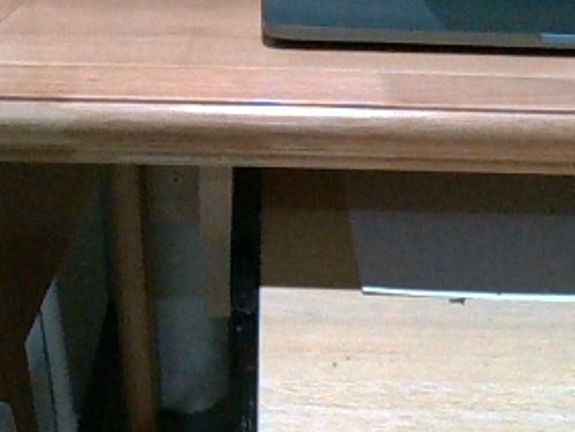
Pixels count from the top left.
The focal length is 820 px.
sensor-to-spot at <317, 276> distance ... 359 mm.
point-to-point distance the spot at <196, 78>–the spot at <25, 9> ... 156 mm.
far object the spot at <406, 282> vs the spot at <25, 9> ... The spot at <25, 9>.
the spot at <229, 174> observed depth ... 342 mm.
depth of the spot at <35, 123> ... 311 mm.
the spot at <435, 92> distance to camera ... 334 mm.
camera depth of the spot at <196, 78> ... 341 mm.
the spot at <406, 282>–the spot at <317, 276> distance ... 39 mm.
